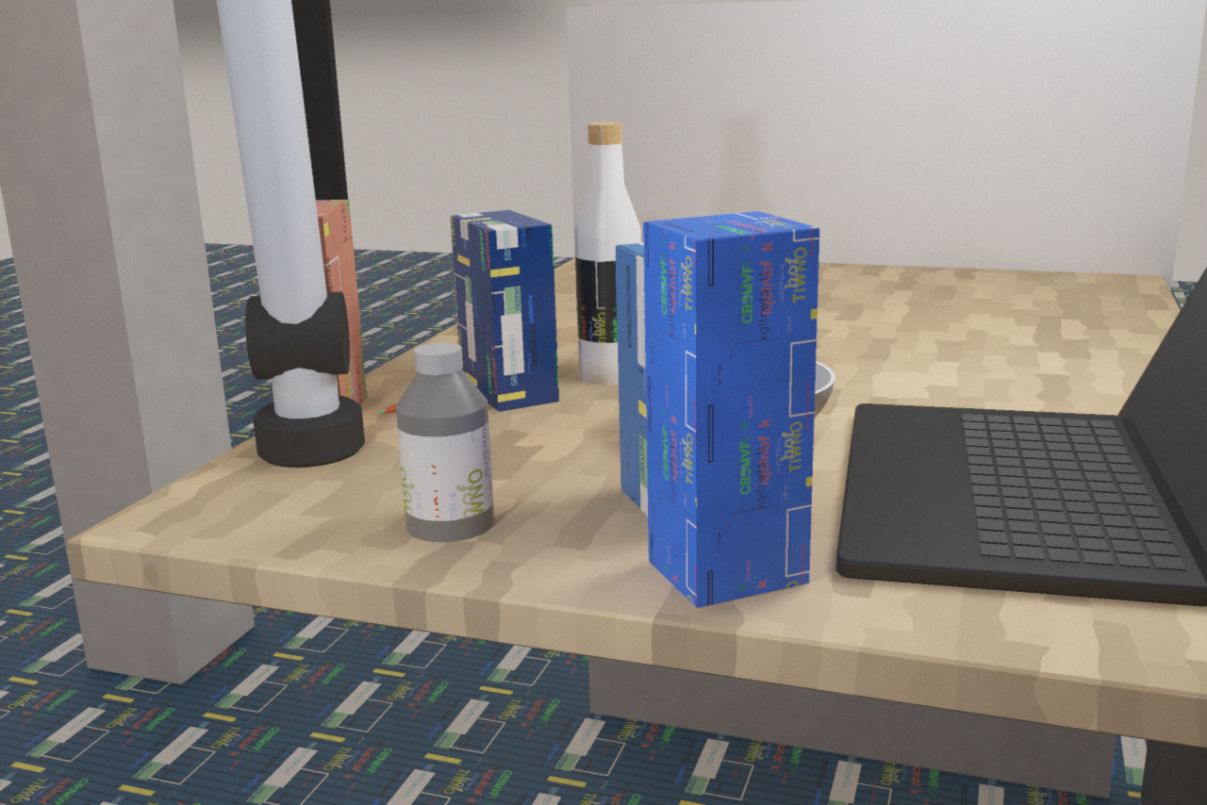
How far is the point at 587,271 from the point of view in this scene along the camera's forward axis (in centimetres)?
105.8

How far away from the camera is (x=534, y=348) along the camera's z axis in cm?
101.6

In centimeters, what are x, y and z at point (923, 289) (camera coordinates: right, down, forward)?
(38.3, -13.5, 142.0)

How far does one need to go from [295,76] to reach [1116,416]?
665mm

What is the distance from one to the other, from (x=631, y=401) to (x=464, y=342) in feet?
1.037

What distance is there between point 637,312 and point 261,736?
4.570ft

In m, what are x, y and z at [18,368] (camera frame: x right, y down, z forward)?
(-1.980, -0.116, 4.021)

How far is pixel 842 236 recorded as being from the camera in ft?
5.155

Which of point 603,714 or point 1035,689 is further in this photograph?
point 603,714

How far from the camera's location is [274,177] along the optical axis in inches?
32.62

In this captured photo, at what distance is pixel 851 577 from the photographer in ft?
2.298

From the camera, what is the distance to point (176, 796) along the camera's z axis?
1.751 metres

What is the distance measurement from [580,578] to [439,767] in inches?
47.22

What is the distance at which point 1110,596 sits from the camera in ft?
2.187

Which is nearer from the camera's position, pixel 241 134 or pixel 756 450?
pixel 756 450

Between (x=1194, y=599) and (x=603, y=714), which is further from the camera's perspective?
(x=603, y=714)

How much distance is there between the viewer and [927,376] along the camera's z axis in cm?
108.4
